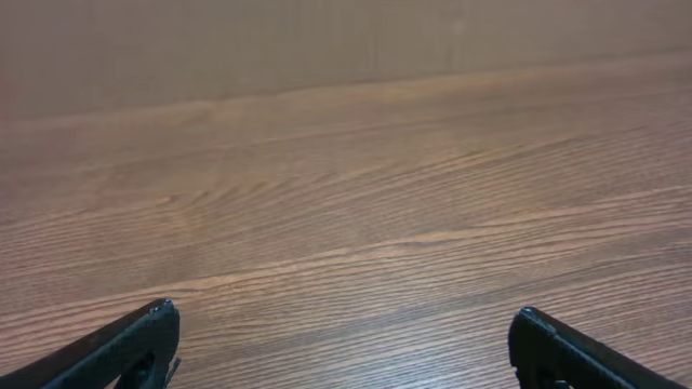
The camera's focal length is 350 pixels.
Which of the point at (154,63) and the point at (252,307) is at the greater distance from the camera? Answer: the point at (154,63)
Guess how far the point at (426,216) is from the lens. Measure in centimetres. Answer: 35.3 centimeters
I want to know how far the point at (594,314) is from the camera. Measure in centimetres. Answer: 26.6 centimeters
Could you estimate how far the point at (346,53) is from the camera, in centimetres? Answer: 58.9 centimeters
Is the point at (523,32) out past 92 centimeters from the camera? Yes or no? Answer: no
The point at (594,314) is how far from the point at (252,307), in centimetres? Answer: 26.3 centimeters
How far off is the point at (426,216) from the point at (669,35), in centimetres? Answer: 79.7 centimeters
Next, the distance between the point at (523,32) and the point at (346,53). Measure in centimetres. Answer: 34.0 centimeters
